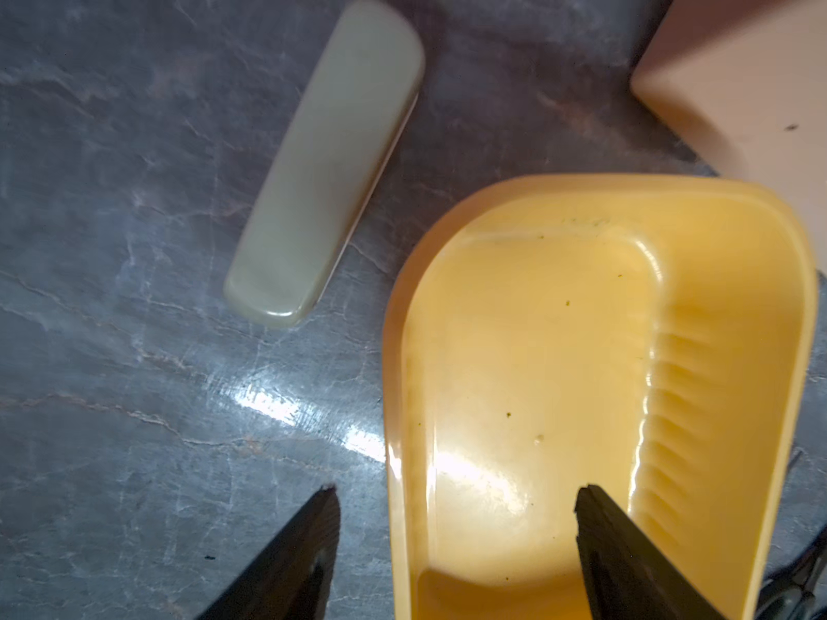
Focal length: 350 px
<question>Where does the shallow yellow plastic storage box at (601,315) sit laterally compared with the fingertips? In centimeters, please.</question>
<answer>7.7 to the right</answer>
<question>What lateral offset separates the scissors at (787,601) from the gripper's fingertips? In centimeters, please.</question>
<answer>25.3 to the right</answer>
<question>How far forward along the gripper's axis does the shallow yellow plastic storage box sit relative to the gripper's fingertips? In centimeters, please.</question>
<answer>10.3</answer>
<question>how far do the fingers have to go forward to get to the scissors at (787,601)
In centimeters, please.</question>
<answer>8.0</answer>
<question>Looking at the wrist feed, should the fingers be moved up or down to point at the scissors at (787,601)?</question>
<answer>down</answer>
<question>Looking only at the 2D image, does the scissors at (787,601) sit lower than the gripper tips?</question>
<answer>yes</answer>
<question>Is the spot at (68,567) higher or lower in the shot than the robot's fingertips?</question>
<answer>lower</answer>
